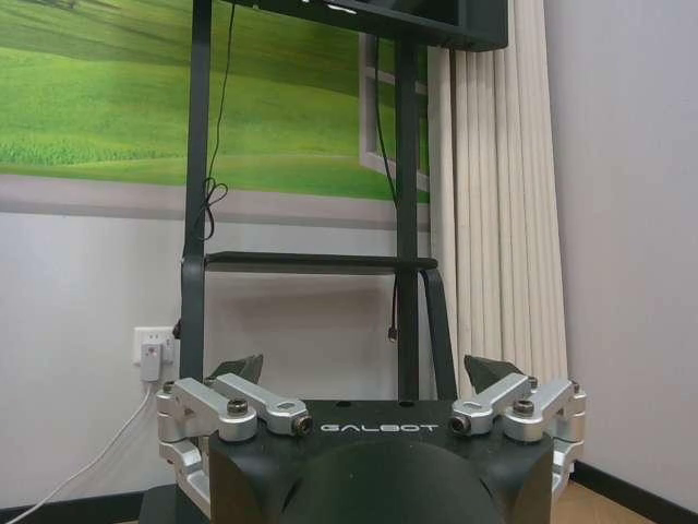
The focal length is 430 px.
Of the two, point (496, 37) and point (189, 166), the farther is point (496, 37).
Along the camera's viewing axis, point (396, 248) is 112 cm out.
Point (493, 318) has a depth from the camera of 112 cm.
